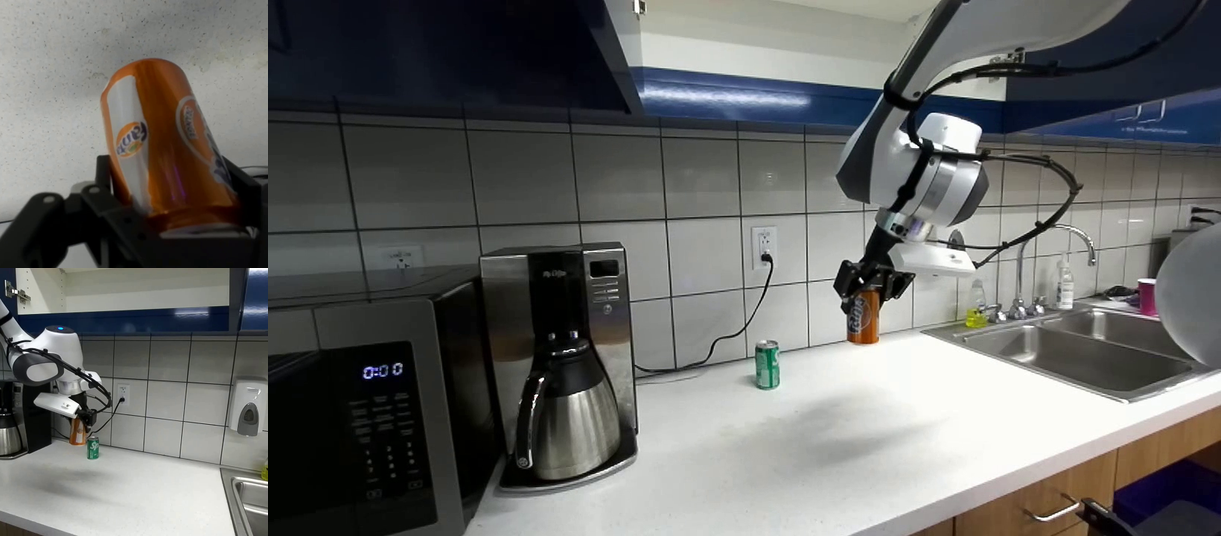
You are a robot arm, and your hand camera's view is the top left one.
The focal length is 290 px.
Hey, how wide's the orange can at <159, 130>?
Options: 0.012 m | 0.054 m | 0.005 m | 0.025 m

0.054 m

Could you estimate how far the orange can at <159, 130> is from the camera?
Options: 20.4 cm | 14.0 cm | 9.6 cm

14.0 cm

